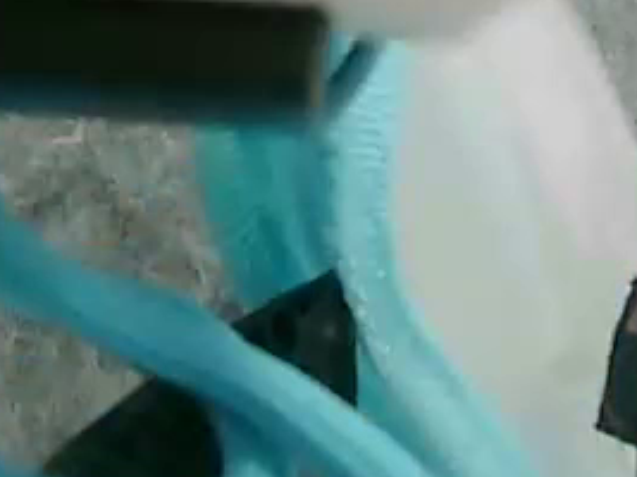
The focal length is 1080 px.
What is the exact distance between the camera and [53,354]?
0.791ft

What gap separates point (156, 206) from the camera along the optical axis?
259 millimetres

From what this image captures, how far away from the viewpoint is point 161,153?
261mm

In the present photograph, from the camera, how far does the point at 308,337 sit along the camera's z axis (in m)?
0.118

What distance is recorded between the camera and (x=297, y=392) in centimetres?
10.9

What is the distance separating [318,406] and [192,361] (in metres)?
0.013

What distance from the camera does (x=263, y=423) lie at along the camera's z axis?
0.106 m

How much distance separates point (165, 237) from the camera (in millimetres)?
259

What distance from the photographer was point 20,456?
23.4cm

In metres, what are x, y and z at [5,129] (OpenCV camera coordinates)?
(-0.068, -0.024, 0.242)

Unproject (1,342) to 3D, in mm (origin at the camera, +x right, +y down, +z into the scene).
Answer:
(-65, 21, 236)

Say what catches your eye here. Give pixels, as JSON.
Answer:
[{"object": "pouch", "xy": [497, 227]}]
